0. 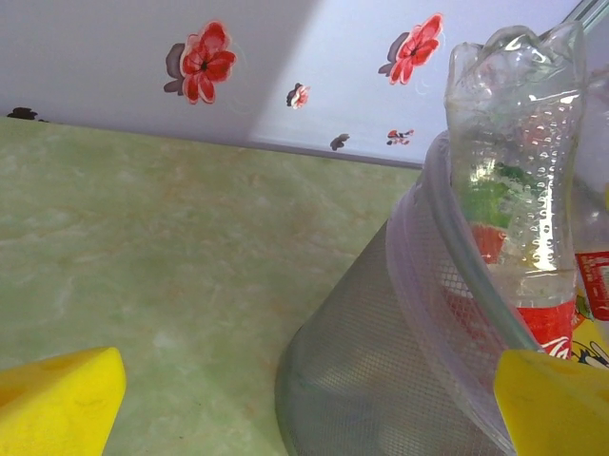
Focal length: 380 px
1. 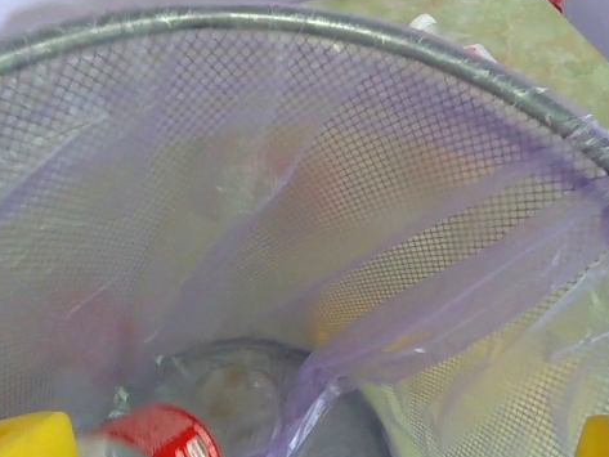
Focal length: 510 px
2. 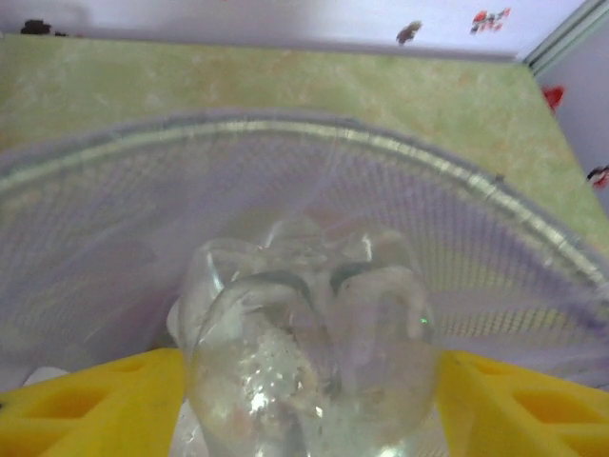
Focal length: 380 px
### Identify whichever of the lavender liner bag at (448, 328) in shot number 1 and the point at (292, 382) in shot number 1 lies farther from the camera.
the point at (292, 382) in shot number 1

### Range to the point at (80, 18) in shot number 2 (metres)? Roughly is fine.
roughly 0.41 m

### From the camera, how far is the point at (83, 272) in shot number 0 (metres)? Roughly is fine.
roughly 0.37 m

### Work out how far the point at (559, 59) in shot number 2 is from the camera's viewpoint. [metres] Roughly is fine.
roughly 0.68 m

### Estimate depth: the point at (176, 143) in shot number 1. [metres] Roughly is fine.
roughly 0.18 m

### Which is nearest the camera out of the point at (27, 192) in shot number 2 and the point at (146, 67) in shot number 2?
the point at (27, 192) in shot number 2

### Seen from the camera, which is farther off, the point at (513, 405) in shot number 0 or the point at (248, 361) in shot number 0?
the point at (248, 361) in shot number 0

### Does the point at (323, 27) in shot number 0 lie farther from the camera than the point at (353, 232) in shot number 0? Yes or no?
no

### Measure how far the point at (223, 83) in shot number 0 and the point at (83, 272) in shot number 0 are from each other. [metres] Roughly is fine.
roughly 0.31 m

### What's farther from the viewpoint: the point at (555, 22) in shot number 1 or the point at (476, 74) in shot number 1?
the point at (555, 22) in shot number 1

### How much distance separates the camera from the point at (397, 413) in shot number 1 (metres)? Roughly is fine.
roughly 0.33 m

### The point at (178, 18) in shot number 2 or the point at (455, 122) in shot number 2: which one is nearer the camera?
the point at (178, 18) in shot number 2

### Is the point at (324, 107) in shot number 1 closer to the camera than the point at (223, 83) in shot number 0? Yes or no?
yes

